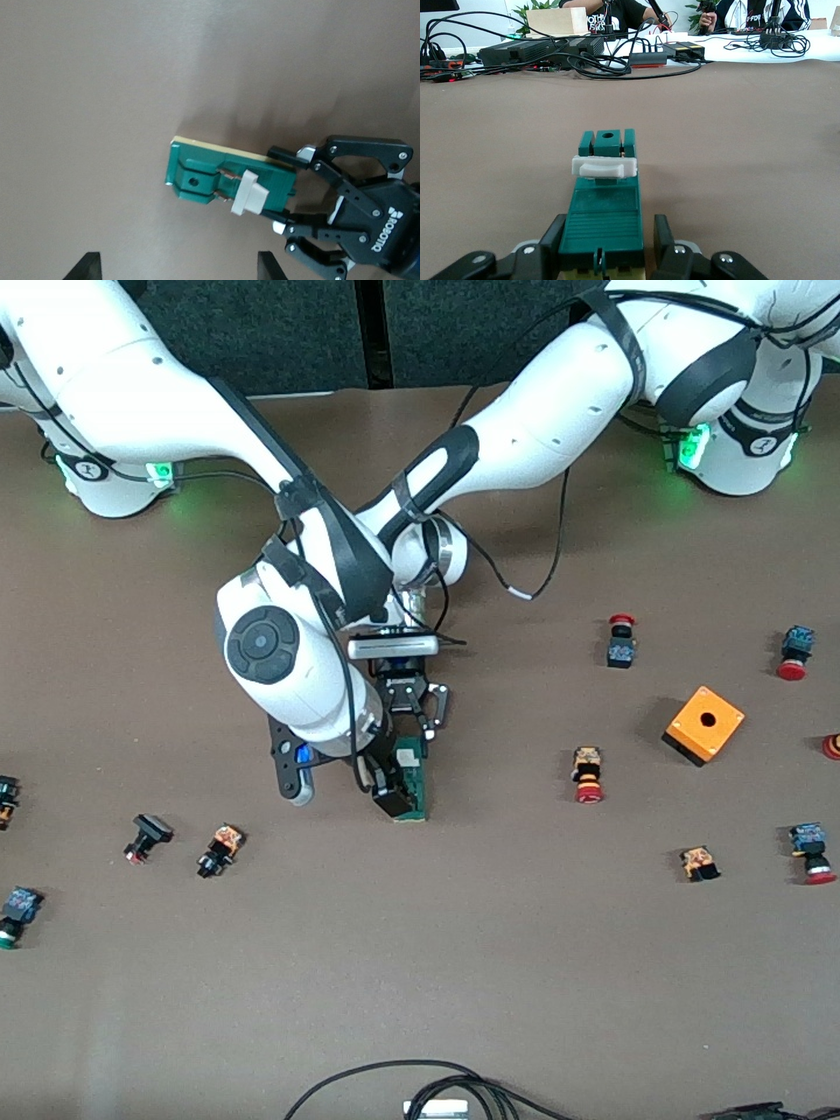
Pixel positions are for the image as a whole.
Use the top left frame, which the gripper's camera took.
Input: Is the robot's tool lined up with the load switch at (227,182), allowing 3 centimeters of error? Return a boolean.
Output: false
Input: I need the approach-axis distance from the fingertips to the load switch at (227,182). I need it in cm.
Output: 9.0 centimeters
